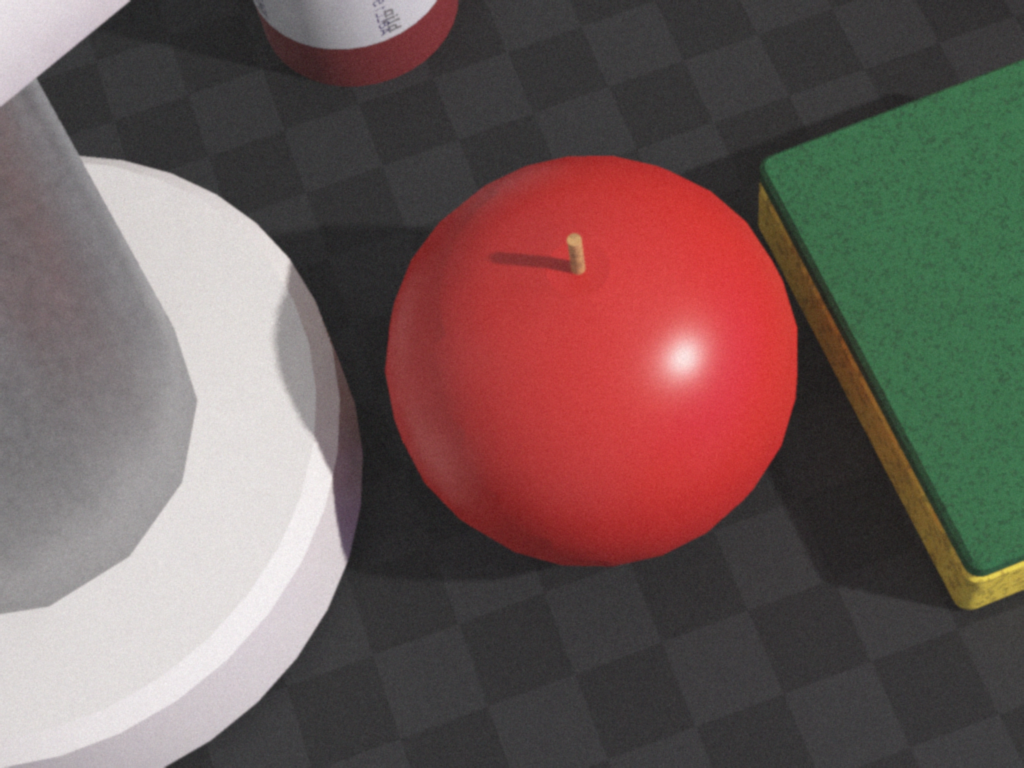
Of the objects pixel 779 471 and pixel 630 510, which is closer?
pixel 630 510

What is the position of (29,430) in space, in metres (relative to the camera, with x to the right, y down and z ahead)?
(-0.080, 0.008, 0.319)

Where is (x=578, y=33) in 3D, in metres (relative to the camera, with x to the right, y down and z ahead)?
(0.016, -0.083, 0.458)

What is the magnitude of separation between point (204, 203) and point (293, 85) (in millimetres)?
64

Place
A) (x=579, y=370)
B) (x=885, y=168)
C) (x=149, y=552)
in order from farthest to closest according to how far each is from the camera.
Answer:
(x=885, y=168), (x=149, y=552), (x=579, y=370)

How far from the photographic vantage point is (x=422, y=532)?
1.331ft

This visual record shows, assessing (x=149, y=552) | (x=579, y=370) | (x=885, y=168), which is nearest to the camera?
(x=579, y=370)

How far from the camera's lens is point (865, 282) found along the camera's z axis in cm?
39.2

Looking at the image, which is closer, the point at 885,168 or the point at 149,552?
the point at 149,552

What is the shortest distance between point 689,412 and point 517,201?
51 mm

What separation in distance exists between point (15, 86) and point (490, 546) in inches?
6.98

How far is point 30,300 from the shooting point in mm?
302

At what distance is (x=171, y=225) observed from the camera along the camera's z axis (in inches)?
15.89

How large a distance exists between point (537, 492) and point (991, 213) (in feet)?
0.388

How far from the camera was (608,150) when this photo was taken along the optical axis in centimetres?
44.2

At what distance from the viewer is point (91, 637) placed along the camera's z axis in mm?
365

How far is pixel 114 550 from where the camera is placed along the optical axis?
0.366m

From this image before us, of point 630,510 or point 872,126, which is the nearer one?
point 630,510

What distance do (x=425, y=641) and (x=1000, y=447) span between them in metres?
0.121

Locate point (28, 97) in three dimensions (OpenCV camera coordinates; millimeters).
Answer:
(-74, -44, 295)

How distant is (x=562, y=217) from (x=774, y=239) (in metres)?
0.081

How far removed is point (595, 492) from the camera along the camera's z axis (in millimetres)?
346

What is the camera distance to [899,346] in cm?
38.5
